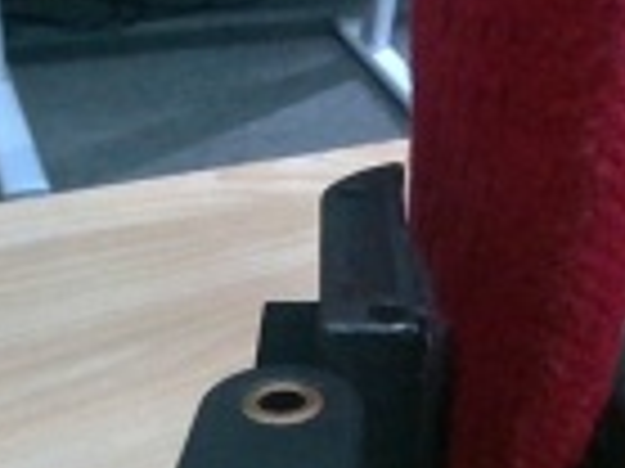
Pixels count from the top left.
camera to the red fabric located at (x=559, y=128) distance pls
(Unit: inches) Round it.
Roughly 3 inches from the viewpoint.
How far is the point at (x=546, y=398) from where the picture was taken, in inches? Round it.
The point at (x=546, y=398) sits about 3 inches away.
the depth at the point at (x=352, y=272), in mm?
That's 89 millimeters.
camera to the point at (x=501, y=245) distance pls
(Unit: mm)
About 77 millimeters.
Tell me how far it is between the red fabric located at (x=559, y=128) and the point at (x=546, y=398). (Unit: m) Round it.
Best guess: 0.02 meters.
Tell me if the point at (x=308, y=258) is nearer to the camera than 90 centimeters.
Yes
